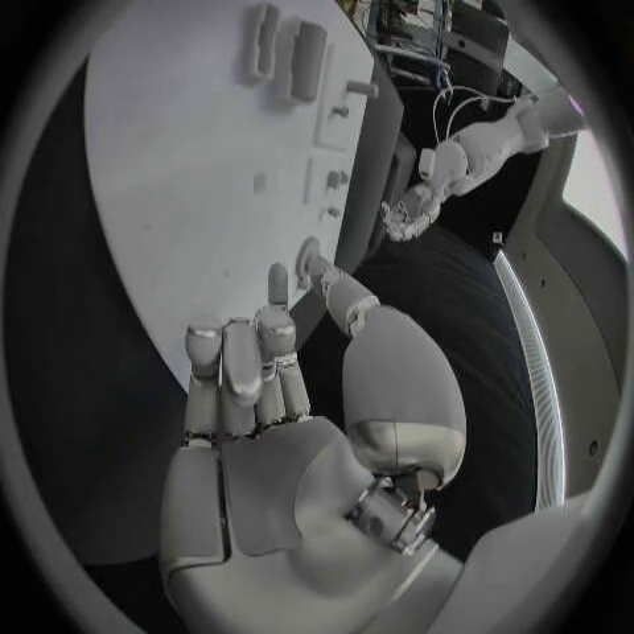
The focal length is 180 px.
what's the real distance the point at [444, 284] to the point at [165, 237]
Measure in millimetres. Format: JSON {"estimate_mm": 1779}
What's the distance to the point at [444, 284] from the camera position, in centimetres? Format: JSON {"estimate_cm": 131.7}
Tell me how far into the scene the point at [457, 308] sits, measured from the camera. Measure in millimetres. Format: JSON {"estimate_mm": 1138}
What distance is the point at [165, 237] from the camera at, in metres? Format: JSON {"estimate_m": 0.090}
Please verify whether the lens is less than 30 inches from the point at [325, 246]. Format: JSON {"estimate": true}
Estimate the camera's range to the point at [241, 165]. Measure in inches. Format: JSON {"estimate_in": 4.7}
